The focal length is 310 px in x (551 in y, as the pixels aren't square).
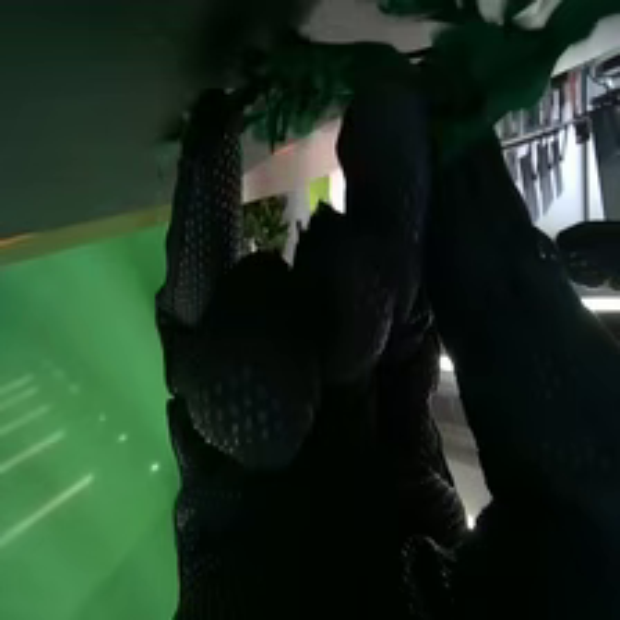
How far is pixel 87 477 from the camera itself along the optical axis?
0.97m

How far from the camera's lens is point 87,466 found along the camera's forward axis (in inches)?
38.22

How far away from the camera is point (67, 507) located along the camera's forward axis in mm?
932

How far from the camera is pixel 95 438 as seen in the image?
991 millimetres
